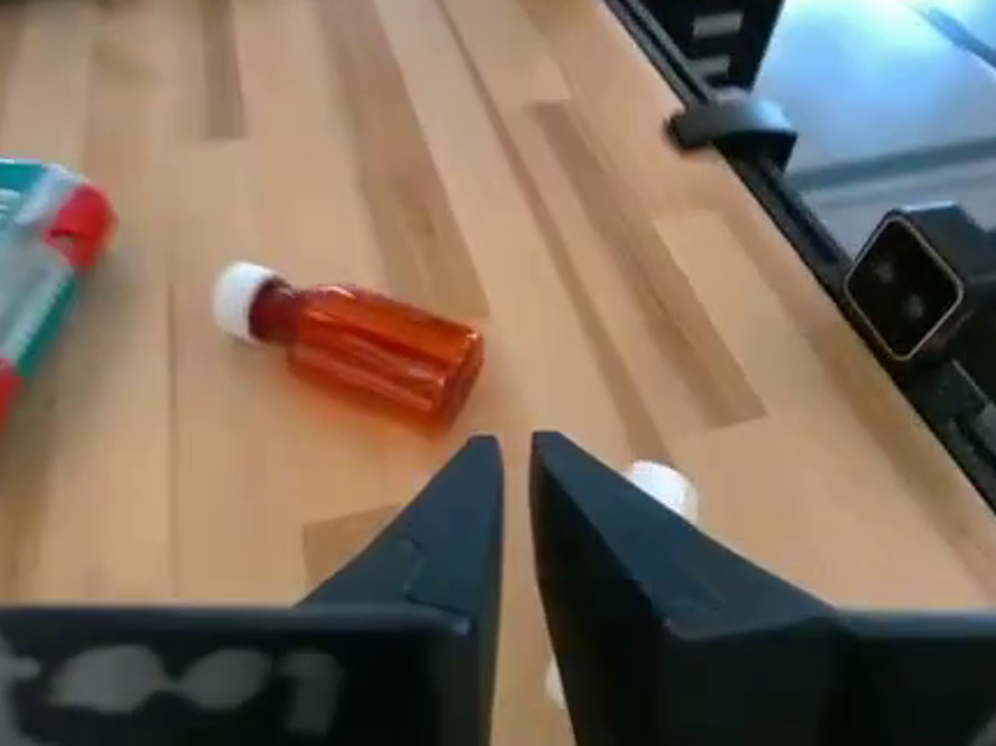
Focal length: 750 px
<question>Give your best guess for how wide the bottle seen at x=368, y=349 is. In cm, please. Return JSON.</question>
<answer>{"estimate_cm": 4.0}</answer>
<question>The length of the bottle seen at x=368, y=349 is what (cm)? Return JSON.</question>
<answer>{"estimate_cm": 10.8}</answer>
